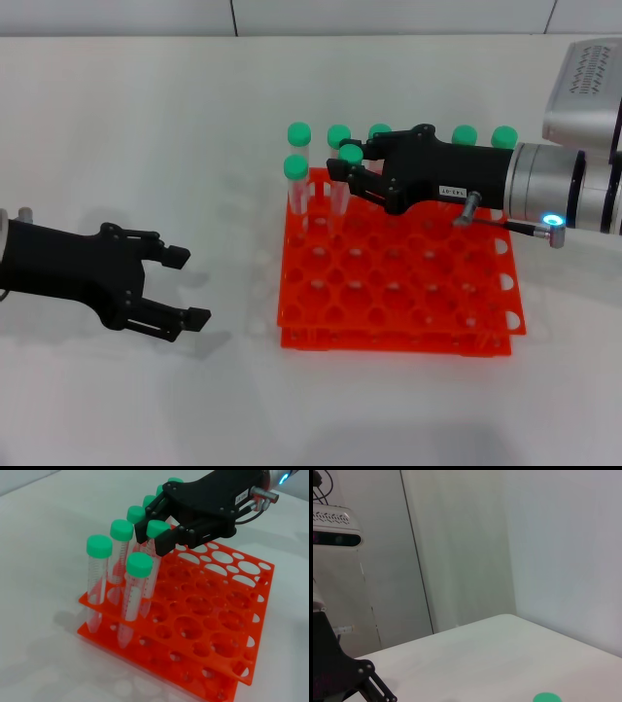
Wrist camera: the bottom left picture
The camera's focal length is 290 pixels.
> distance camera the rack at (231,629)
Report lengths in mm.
It's 298 millimeters away.
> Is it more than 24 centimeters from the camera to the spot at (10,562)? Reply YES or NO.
YES
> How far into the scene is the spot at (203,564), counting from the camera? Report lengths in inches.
14.4 inches, roughly.
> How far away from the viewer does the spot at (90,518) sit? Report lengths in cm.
The camera is 48.6 centimeters from the spot at (90,518).
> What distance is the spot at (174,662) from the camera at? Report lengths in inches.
Estimated at 11.7 inches.
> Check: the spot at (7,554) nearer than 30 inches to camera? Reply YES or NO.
YES
